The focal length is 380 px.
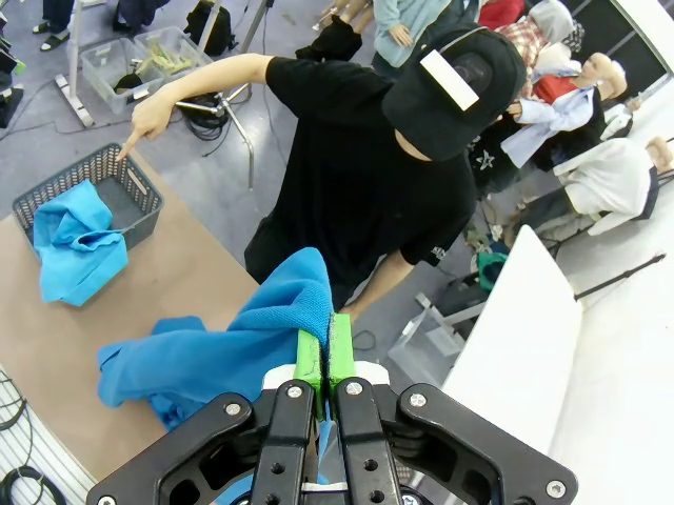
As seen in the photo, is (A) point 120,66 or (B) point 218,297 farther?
(A) point 120,66

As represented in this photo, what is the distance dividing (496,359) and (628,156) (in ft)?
6.848

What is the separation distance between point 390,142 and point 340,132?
0.342 feet

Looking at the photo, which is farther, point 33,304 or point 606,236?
point 606,236

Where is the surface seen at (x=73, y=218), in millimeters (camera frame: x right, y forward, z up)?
(-556, 670, 97)

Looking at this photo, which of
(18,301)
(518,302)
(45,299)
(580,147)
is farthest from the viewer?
(580,147)

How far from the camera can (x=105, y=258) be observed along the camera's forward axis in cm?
63.8

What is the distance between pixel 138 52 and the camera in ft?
6.340

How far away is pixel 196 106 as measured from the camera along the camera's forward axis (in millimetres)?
2001

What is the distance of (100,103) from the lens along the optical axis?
182.3 cm

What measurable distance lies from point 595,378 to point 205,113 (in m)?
2.809

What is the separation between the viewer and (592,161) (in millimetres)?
2369

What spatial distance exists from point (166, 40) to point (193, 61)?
12.22 inches

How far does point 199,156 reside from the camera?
2.022m

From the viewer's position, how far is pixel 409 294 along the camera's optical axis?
2.398 metres

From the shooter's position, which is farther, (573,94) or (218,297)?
(573,94)

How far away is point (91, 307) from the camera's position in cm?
70.5

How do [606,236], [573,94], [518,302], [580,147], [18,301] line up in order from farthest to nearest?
1. [606,236]
2. [580,147]
3. [573,94]
4. [518,302]
5. [18,301]

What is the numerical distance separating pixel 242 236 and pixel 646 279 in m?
2.631

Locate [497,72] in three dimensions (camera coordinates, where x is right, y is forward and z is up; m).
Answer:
(0.215, 0.436, 0.257)

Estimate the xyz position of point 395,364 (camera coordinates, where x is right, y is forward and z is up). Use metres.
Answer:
(0.336, 2.125, -0.575)

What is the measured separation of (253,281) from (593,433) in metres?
1.836

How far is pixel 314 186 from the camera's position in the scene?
839 mm
